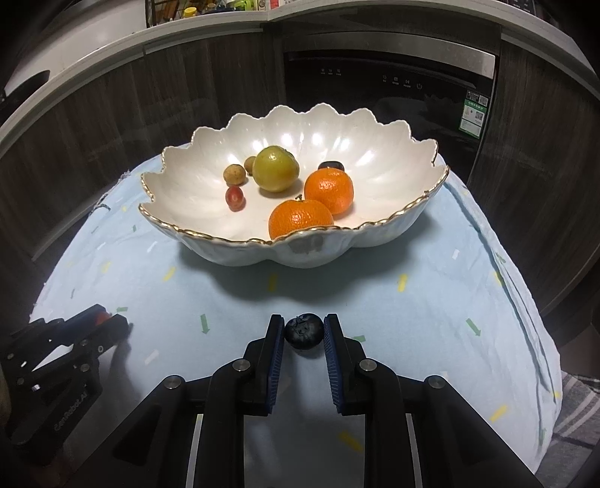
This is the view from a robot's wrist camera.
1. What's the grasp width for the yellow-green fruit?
4 cm.
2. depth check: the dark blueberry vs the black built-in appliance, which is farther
The black built-in appliance.
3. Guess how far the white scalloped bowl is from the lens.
12 cm.
